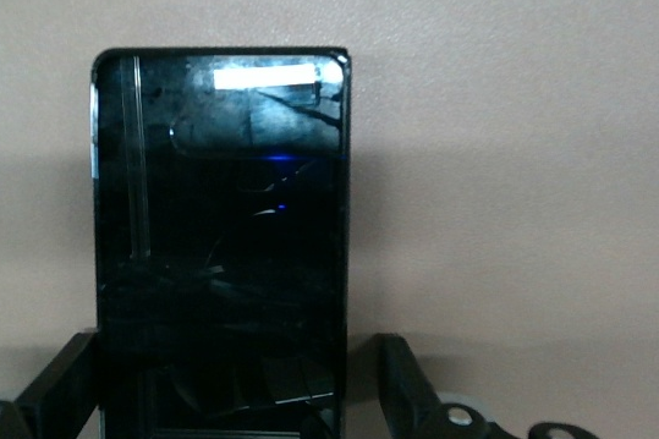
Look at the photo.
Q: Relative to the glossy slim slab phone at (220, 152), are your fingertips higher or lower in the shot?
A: lower
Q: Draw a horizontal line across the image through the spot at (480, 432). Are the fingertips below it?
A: no
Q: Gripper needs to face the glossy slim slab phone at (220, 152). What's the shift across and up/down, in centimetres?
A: 0.3 to the left; 6.9 up
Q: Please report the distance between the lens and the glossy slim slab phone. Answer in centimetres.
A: 12.5
